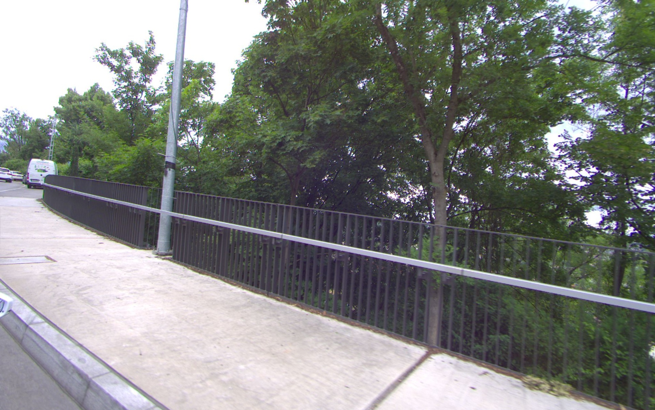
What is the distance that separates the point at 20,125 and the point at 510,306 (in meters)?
87.6

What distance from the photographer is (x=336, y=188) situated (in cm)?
1261

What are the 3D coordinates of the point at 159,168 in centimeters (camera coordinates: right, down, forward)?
(-519, -133, 1030)

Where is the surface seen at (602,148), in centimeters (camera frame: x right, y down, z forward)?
(479, -110, 590)

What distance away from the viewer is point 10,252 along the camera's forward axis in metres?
5.75

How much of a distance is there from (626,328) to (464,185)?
5597 mm

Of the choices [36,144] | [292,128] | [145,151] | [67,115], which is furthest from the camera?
[36,144]

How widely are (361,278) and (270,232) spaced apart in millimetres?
8691

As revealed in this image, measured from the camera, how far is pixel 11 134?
66874mm

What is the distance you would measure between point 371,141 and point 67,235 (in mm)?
7578

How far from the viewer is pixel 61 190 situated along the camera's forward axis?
36.9 ft

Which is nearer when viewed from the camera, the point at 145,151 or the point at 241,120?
the point at 241,120

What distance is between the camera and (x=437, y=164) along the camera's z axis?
22.2ft

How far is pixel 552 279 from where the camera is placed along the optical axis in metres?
12.4

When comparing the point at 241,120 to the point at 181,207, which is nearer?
the point at 181,207

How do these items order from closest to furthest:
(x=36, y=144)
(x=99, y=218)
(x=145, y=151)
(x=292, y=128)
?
(x=292, y=128) < (x=99, y=218) < (x=145, y=151) < (x=36, y=144)

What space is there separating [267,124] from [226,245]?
376 cm

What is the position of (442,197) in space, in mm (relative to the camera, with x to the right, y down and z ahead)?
(2272, -311, 6707)

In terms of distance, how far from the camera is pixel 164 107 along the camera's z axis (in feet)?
34.8

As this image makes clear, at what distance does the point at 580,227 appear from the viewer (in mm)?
8955

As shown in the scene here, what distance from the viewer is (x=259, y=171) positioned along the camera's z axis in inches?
443

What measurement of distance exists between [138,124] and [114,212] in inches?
345
